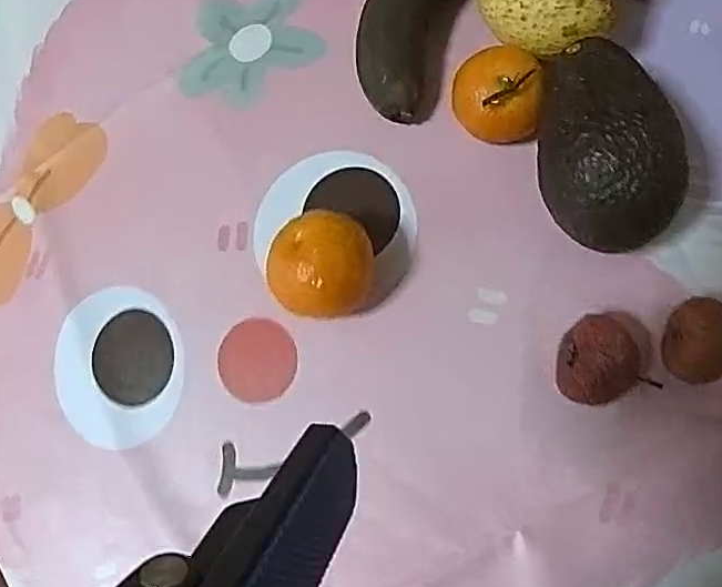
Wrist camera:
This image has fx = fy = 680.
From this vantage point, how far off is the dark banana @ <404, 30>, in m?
0.271
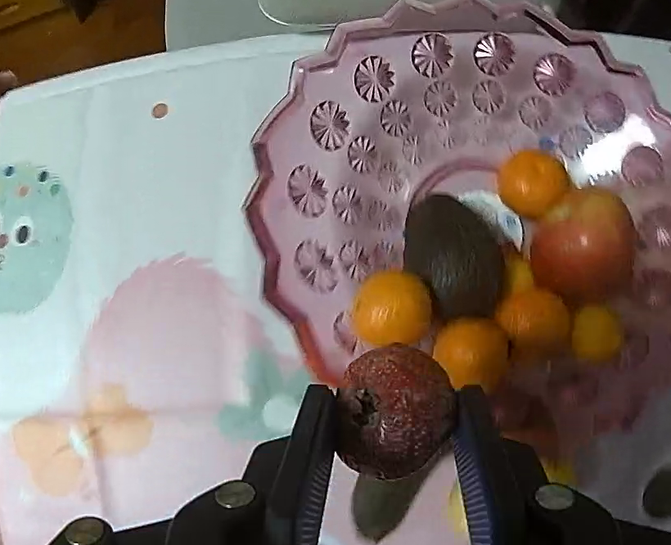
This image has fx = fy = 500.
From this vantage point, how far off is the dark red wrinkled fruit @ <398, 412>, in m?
0.108
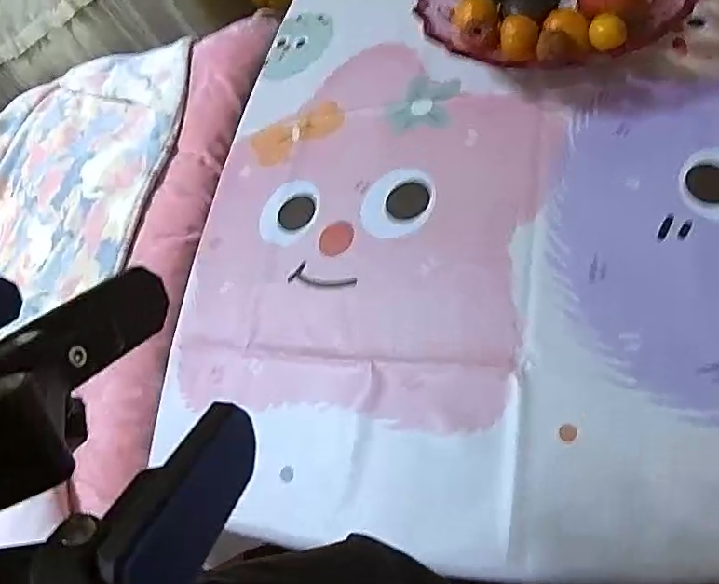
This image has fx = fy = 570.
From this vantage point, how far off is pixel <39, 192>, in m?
1.048
